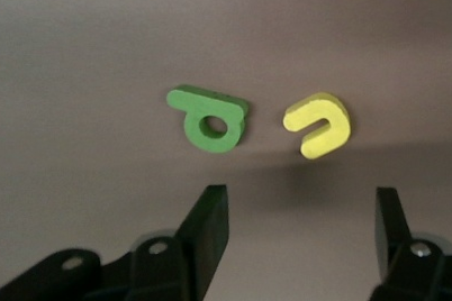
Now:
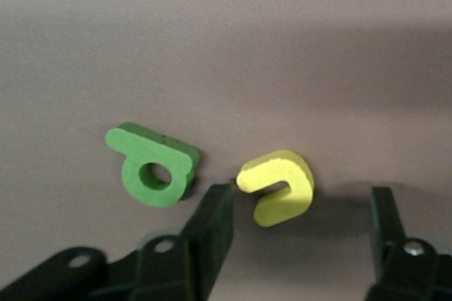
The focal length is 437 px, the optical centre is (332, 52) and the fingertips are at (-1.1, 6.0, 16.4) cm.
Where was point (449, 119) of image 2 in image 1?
out of view
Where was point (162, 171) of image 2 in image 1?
[217, 122]
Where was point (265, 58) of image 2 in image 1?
[295, 14]
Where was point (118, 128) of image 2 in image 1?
[176, 90]
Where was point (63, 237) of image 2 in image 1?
[140, 188]
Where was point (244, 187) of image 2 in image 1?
[290, 127]
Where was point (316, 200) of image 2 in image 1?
[354, 131]
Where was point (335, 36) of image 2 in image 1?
out of view
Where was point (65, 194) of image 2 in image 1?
[137, 152]
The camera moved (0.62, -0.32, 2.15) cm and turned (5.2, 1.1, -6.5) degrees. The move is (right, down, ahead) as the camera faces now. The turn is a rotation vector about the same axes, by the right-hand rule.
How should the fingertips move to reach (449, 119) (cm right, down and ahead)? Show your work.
Same point in image 1: out of view, so can't triangulate
Estimated depth ≈ 15.4 cm
Right of the camera = (x - centre x) × depth / focal length = (449 - 332) × 15.4 / 437 = 4.1 cm
Down from the camera = (y - centre y) × depth / focal length = (119 - 52) × 15.4 / 437 = 2.4 cm
Offset = (right, down, depth) - fingertips = (4.1, 2.4, 15.4) - (-1.1, 6.0, 16.4) = (5.2, -3.6, -1.0) cm
If I closed now, would that point be between the fingertips? no
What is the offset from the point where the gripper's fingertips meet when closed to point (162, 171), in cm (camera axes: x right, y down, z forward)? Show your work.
Same point in image 1: (217, 122)
Lens distortion: small
Without the rotation = (217, 122) rotated by (-5.2, -1.1, 6.5) degrees = (196, 149)
Disparity in x = 196 - 162 = 34 px
Pixels from centre = 196 - 332 = -136 px
Depth = (focal length × move right - pixels from centre × move ahead) / disparity = (437 × 0.62 - (-136) × 2.15) / 34 = (270.94 - (-292.4)) / 34 = 563.34 / 34 = 16.6 cm
Right of the camera = (x - centre x) × depth / focal length = (162 - 332) × 16.6 / 437 = -6.5 cm
Down from the camera = (y - centre y) × depth / focal length = (171 - 52) × 16.6 / 437 = 4.5 cm
Offset = (right, down, depth) - fingertips = (-6.5, 4.5, 16.6) - (-1.1, 6.0, 16.4) = (-5.4, -1.5, 0.2) cm
If I closed now, would that point be between the fingertips? no
